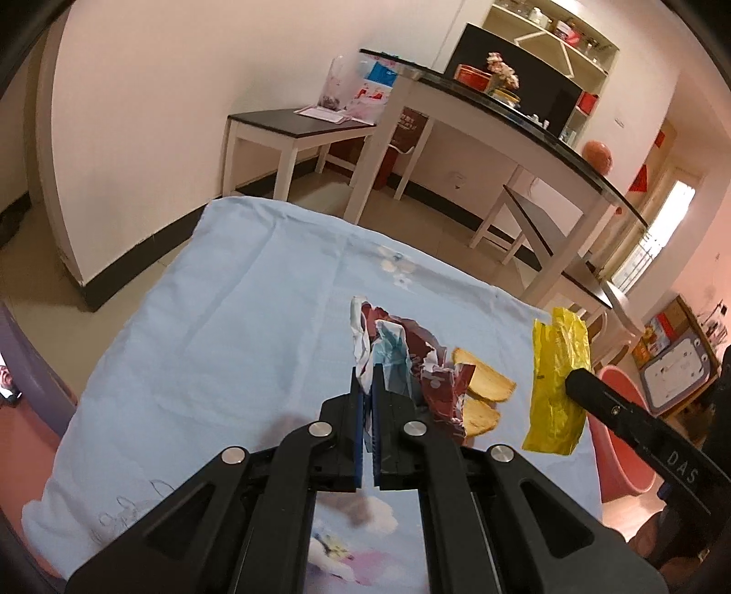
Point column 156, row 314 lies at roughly one hundred eighty-three millimetres from the camera.
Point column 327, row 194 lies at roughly one thousand four hundred ninety-five millimetres from the camera.
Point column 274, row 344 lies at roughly two hundred sixteen millimetres from the camera.
